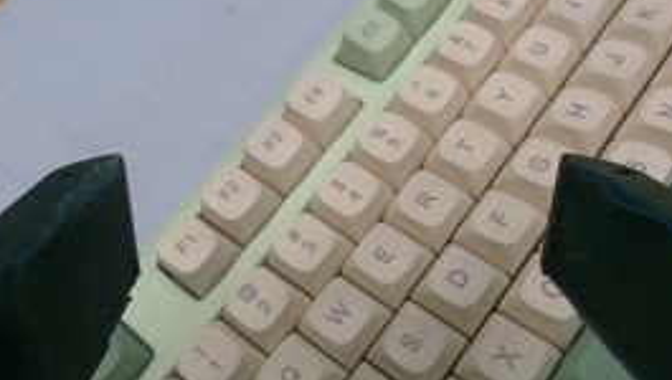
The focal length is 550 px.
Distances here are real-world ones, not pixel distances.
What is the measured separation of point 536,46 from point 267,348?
0.112 m

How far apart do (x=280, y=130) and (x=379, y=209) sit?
38 mm

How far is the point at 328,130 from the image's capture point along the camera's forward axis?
0.535ft

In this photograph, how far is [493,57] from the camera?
163 mm

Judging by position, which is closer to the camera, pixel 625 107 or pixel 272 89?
pixel 625 107

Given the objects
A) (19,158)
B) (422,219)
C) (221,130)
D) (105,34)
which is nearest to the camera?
(422,219)

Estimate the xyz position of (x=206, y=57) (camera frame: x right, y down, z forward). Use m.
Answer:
(-0.058, -0.059, 0.246)

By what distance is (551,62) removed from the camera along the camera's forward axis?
158 millimetres

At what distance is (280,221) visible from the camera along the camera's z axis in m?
0.154

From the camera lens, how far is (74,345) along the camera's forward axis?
0.254ft

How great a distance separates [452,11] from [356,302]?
0.101m

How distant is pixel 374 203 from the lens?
0.484ft

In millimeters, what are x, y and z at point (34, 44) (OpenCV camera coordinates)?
(-161, -78, 288)

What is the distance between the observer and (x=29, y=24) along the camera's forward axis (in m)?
0.299

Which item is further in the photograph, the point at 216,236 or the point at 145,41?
the point at 145,41

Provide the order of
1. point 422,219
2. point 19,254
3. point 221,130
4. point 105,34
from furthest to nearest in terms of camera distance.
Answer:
1. point 105,34
2. point 221,130
3. point 422,219
4. point 19,254

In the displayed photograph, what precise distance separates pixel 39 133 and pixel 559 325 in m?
0.234

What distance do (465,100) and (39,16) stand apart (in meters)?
0.255

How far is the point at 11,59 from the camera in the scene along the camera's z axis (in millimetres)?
287

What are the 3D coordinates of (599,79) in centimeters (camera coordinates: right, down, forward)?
(7.1, -2.9, 15.2)

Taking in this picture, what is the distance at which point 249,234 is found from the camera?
15.4 centimetres

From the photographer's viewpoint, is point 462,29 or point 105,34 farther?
point 105,34
